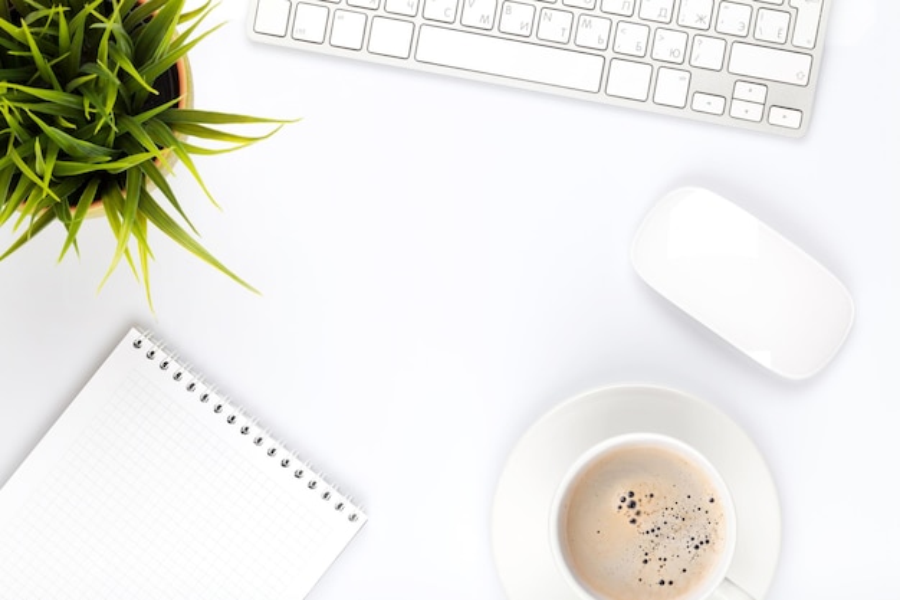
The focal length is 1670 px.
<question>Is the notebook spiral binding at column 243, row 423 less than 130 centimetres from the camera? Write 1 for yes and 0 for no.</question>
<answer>1</answer>
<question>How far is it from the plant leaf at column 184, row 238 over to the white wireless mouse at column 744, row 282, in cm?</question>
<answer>The direct distance between the plant leaf at column 184, row 238 and the white wireless mouse at column 744, row 282 works out to 27.8 centimetres.</answer>
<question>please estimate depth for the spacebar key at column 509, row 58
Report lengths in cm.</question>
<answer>Looking through the camera, the spacebar key at column 509, row 58 is about 82.0 centimetres away.</answer>
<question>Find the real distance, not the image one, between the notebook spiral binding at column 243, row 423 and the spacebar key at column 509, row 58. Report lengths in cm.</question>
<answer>The actual distance between the notebook spiral binding at column 243, row 423 and the spacebar key at column 509, row 58 is close to 22.5 centimetres.</answer>
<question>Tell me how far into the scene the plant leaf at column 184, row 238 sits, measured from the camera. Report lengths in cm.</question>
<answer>From the viewpoint of this photo, the plant leaf at column 184, row 238 is 72.2 centimetres away.</answer>
